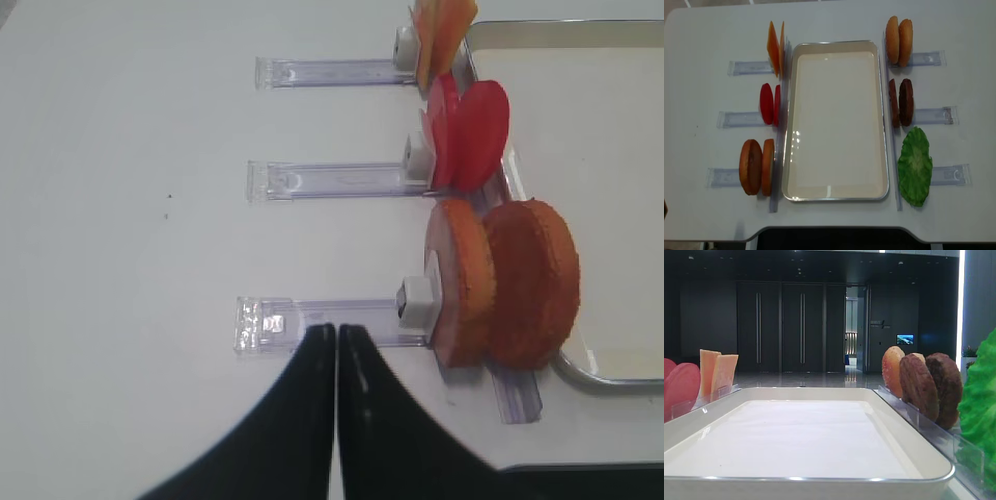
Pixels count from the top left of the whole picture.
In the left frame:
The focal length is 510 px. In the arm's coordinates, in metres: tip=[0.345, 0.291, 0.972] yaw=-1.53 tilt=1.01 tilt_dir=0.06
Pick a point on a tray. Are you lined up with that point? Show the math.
Tray: pixel (581, 367)
Where the gripper would land if lowered vertically: (346, 495)
Gap right in the image: about 0.152 m
Gap up in the image: about 0.072 m
Image right, in the arm's axes = (cos(yaw), sin(yaw)) = (cos(-1.53), sin(-1.53)) = (0.041, -0.999)
Image up, in the arm's axes = (-sin(yaw), cos(yaw)) = (0.999, 0.041)
Move = gap right * image right + gap up * image up = 0.152 * (0.041, -0.999) + 0.072 * (0.999, 0.041) = (0.078, -0.149) m
Goal = tip + move = (0.345, 0.291) + (0.078, -0.149) = (0.423, 0.142) m
Length of the move = sqrt(0.078^2 + (-0.149)^2) = 0.168 m
Lined up (within 0.02 m)? 0.168 >= 0.02, so no
